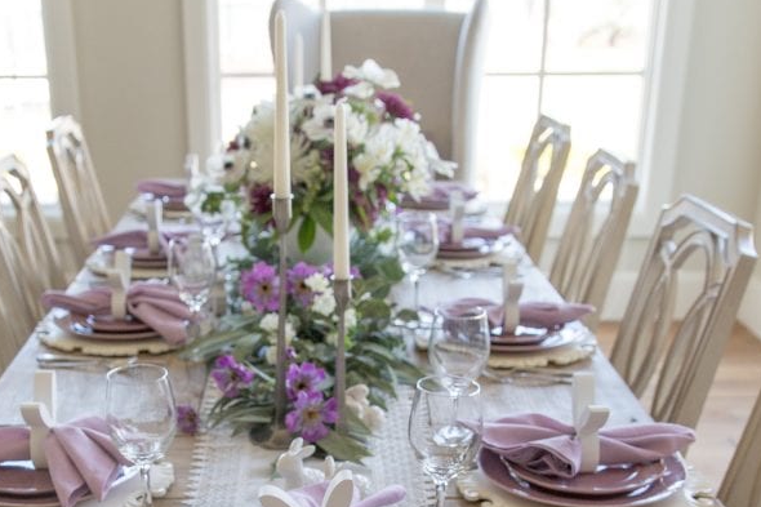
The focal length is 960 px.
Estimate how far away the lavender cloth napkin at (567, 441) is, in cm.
118.8
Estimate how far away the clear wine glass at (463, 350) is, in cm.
130.8
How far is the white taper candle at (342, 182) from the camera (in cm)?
108.6
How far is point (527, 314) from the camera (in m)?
1.63
